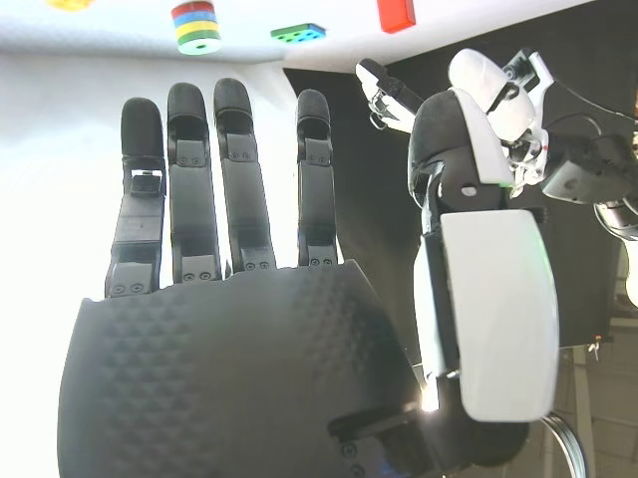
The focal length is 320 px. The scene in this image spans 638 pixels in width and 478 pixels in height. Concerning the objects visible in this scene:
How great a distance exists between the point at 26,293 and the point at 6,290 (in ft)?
0.057

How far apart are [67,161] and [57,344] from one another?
20.9cm

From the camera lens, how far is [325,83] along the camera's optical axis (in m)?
0.852

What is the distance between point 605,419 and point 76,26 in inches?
133.51

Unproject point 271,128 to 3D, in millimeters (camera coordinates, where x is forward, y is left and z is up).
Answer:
(585, 91, 236)

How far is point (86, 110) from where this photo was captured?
0.369m

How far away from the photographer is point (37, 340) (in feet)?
1.092

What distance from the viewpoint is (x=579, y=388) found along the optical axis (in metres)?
2.291

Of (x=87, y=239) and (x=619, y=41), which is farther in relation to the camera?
(x=619, y=41)

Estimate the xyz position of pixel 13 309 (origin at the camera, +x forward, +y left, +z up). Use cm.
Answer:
(31.7, 32.5, -5.6)

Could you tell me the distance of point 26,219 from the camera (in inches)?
12.78

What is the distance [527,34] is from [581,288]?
0.796m

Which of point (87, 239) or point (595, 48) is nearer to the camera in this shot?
point (87, 239)

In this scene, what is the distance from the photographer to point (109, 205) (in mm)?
379

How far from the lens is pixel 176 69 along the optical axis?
46.3cm

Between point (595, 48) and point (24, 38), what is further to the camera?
point (595, 48)

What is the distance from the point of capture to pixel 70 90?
0.361 m

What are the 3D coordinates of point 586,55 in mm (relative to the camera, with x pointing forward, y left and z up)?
(704, -630, 478)

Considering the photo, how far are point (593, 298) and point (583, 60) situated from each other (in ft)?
2.427

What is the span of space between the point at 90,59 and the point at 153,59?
0.277ft

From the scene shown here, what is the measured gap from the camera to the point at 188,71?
1.563 feet
